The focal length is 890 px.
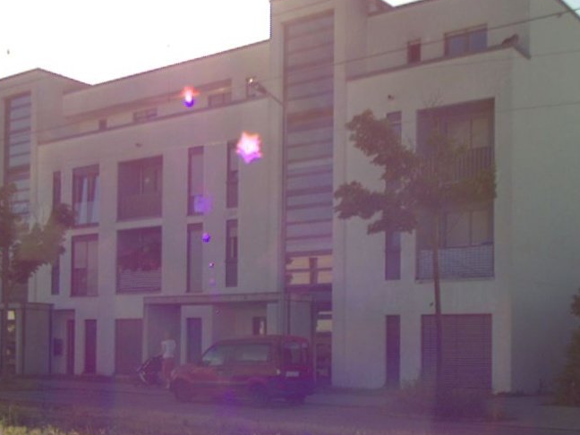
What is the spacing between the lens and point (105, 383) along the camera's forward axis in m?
30.7

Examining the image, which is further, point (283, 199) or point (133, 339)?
point (133, 339)

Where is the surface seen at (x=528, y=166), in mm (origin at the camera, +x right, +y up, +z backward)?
(7013, 1427, -27623)

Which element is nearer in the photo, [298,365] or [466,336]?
[298,365]

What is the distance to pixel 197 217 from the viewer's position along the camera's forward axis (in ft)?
110

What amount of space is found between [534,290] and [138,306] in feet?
49.0

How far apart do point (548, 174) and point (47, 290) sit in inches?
816

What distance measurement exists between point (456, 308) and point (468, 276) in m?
0.98

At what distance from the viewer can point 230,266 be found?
3201 centimetres

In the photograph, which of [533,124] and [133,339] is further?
[133,339]

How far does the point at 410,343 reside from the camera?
2759cm

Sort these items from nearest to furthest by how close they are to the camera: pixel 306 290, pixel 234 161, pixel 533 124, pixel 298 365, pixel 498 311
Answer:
pixel 298 365, pixel 498 311, pixel 533 124, pixel 306 290, pixel 234 161

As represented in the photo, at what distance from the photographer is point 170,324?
30.6 meters

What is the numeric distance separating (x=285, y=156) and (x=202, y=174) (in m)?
6.94

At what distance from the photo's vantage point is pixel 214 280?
32.3m

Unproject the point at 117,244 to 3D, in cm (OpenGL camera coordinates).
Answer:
(-693, -106, -3552)

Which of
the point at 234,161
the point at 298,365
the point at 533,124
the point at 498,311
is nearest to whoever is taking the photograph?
the point at 298,365

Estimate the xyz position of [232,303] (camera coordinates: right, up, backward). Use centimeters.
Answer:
(-181, -260, -2755)

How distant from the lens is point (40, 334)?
112 feet

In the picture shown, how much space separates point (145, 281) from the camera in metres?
34.5

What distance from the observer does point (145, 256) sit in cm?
3624

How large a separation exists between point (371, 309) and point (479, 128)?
6.38 meters

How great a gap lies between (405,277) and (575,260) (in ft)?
21.7
